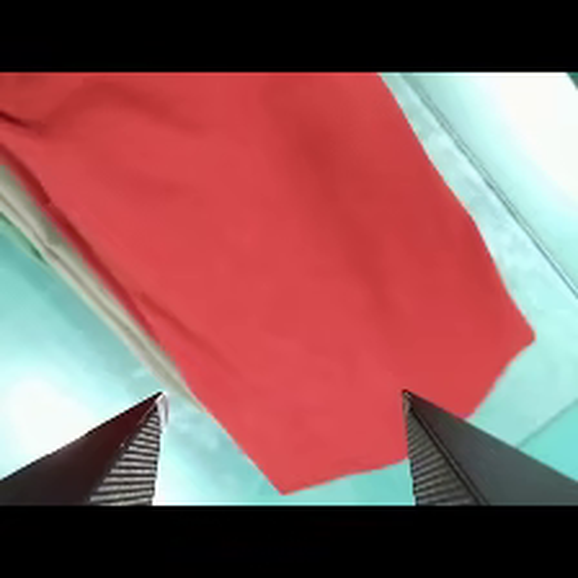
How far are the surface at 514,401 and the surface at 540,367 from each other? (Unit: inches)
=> Approximately 1.1 inches
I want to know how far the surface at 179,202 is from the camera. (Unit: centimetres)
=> Approximately 38.2 centimetres
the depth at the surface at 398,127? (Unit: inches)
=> Approximately 15.4 inches
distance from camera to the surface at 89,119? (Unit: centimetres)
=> Approximately 37.3 centimetres
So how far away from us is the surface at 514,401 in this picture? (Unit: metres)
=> Approximately 0.412 metres
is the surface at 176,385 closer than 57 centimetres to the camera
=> Yes
